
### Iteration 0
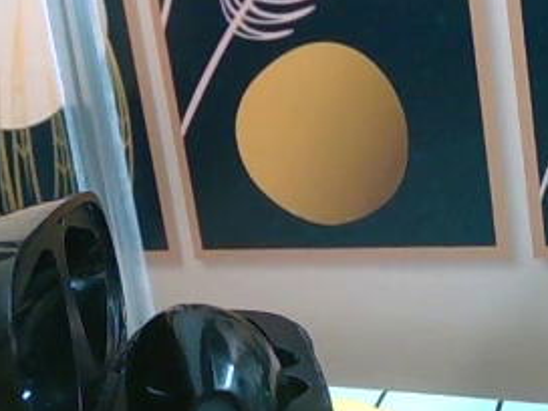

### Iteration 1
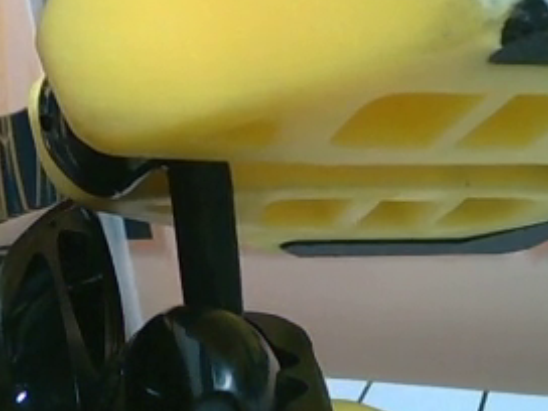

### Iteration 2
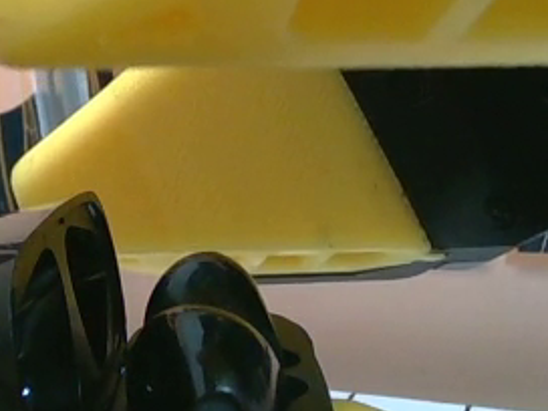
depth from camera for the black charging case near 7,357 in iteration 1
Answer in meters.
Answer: I'd estimate 0.060m.
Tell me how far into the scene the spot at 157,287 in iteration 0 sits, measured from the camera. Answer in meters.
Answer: 0.909m, roughly.
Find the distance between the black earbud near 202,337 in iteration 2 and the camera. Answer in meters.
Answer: Approximately 0.064m.
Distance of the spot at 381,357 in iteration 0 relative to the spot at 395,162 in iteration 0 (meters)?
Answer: Roughly 0.200m in a straight line.
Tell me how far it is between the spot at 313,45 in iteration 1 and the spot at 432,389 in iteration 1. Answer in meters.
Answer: Somewhere around 0.679m.
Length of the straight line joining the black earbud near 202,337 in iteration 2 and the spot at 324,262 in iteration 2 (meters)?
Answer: Roughly 0.068m.
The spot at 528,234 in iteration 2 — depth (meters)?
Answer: Around 0.135m.
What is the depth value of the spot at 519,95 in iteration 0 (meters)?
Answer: The spot at 519,95 in iteration 0 sits about 0.700m away.
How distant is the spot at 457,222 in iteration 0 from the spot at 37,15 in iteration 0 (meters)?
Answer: Around 0.474m, point to point.
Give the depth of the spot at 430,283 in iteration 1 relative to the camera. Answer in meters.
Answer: Somewhere near 0.768m.
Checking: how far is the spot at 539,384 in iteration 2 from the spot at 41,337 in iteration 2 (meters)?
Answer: About 0.741m apart.
